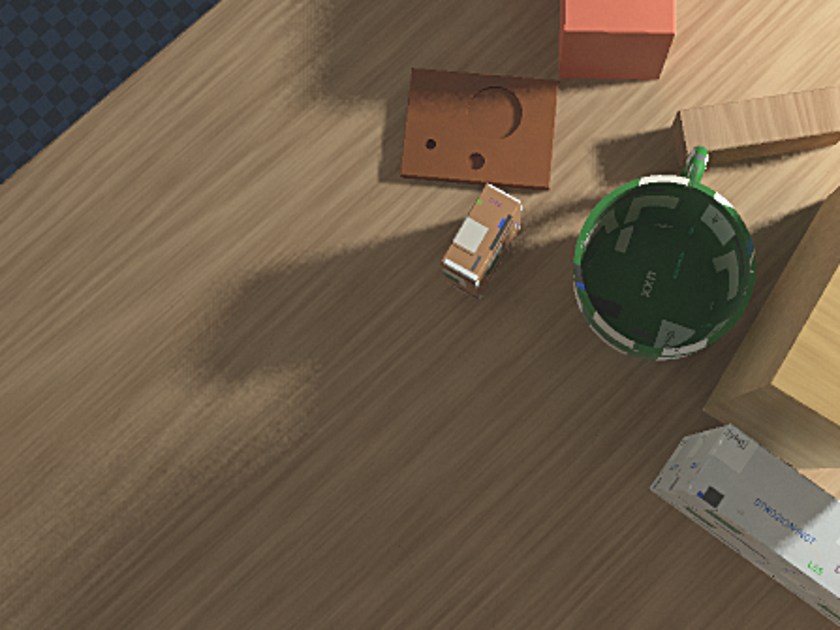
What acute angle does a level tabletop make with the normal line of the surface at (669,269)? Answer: 90°
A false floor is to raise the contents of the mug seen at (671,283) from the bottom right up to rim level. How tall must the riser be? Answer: 3.5 in
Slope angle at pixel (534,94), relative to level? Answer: 0°
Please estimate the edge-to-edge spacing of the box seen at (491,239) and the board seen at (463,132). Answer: 0.6 in
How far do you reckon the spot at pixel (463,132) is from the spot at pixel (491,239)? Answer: 4.4 in
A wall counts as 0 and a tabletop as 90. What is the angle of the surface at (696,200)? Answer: 2°
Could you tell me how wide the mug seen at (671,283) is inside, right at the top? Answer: 3.6 in
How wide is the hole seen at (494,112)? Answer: 1.4 in
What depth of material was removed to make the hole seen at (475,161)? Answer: 0.2 in
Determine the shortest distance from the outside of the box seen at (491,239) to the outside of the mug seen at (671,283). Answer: 1.5 in
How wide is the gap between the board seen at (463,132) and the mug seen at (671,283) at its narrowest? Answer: 1.7 in
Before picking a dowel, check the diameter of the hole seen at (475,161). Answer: 0.4 in
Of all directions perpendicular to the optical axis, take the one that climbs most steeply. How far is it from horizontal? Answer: 8°
